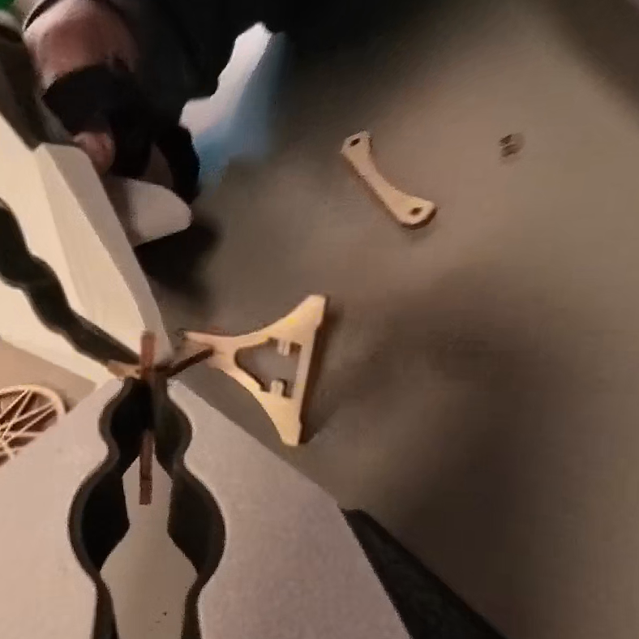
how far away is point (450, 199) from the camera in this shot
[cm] I'd say 21.8cm.
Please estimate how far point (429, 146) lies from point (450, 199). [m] Looks like 0.029m.
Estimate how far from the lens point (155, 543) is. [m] Maybe 0.174m.
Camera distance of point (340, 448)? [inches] Maybe 6.8in.
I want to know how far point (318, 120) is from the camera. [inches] Its depth is about 10.8in.
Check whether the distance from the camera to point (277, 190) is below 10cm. Nope
